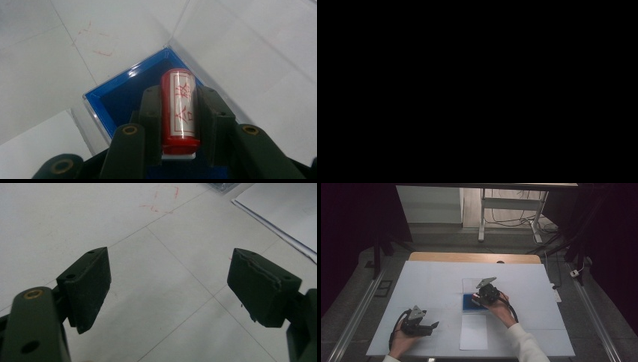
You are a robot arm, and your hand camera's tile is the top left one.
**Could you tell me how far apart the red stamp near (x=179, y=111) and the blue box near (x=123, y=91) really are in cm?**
Approx. 7.1 cm.

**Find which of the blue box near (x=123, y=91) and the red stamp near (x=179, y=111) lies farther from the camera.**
The blue box.

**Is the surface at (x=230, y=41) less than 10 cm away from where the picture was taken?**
No.

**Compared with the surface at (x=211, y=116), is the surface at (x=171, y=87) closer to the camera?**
No.

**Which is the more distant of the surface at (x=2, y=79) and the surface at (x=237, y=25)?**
The surface at (x=237, y=25).

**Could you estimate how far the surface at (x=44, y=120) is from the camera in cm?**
Approx. 15.5 cm.

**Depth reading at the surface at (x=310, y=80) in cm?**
Approx. 17.2 cm.

